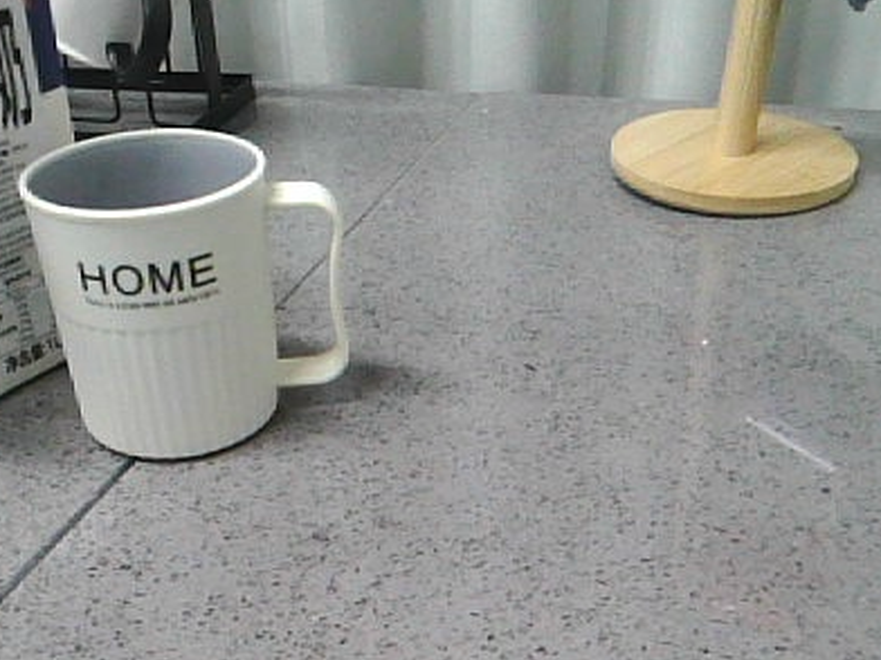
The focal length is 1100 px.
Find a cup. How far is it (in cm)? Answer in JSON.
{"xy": [149, 218], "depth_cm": 34.5}
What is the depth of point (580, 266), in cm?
52.1
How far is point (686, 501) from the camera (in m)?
0.369
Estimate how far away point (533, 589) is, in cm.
33.7
